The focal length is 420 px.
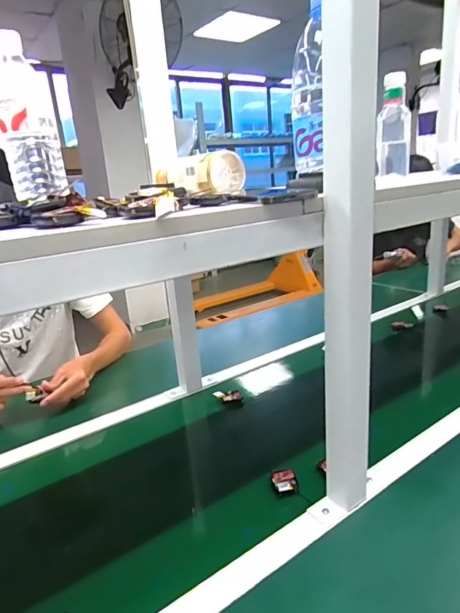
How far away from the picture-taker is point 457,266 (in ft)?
5.432

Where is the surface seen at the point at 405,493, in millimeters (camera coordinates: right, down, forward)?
(243, 260, 575)

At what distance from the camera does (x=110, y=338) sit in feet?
3.547

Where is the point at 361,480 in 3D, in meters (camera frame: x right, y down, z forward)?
(0.176, 0.233, 0.556)

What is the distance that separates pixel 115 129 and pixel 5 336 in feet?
5.797

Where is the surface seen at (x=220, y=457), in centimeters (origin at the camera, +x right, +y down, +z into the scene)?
(-2.0, 33.2, 91.2)

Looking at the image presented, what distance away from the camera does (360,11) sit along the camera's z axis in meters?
0.389

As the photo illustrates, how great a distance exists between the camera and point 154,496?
1238 mm

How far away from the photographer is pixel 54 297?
0.335 m

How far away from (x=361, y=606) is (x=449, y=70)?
129.4cm

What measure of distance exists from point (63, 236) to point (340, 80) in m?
0.308

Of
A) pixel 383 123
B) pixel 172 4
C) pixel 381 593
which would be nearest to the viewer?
pixel 381 593

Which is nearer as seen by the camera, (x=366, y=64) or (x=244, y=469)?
(x=366, y=64)

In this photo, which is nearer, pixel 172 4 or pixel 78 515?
pixel 78 515

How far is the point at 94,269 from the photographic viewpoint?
347mm

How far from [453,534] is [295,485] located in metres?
0.203

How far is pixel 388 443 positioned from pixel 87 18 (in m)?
2.514

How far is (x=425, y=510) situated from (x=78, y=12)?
8.708ft

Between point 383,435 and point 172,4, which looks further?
point 172,4

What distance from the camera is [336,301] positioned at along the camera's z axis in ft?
1.601

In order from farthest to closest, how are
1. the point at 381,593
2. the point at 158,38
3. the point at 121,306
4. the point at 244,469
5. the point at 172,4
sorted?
the point at 121,306
the point at 172,4
the point at 244,469
the point at 158,38
the point at 381,593

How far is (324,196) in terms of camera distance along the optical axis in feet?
1.527

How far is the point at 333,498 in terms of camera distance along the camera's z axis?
0.566m
